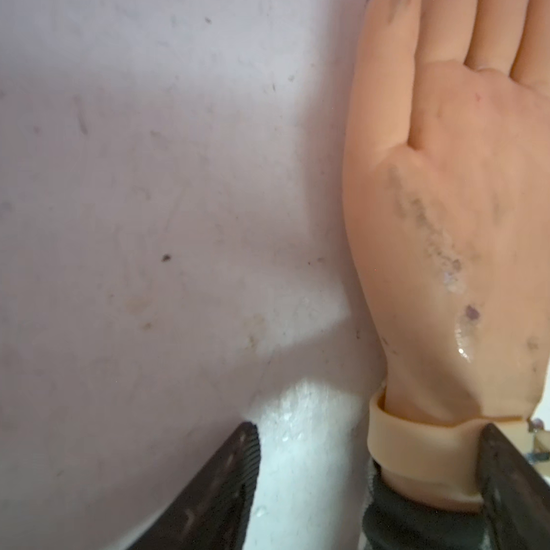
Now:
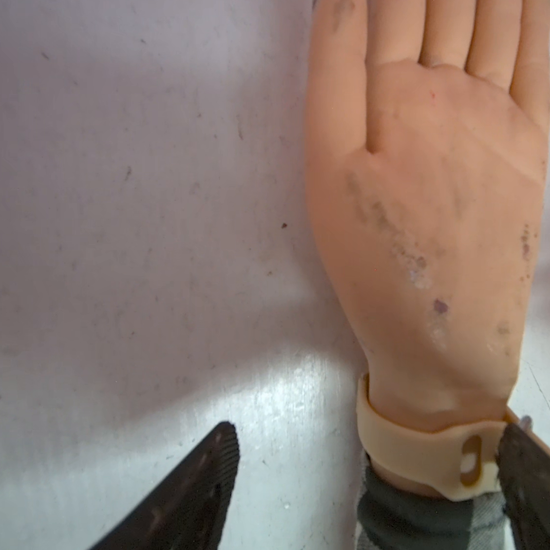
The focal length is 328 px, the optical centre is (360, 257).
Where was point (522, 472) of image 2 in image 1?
on the gripper
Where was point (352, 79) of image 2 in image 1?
moved
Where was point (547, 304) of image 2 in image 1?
hidden
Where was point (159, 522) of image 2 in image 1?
on the gripper
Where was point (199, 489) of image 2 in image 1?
on the gripper
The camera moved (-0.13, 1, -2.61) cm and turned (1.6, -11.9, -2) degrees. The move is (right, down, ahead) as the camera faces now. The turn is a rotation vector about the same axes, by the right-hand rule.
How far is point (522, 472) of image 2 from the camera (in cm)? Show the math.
In image 1: it moves with the camera, so can't triangulate
Depth by eye ≈ 8.0 cm
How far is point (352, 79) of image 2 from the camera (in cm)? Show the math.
In image 1: it moved, so can't triangulate
Depth by eye ≈ 8.6 cm
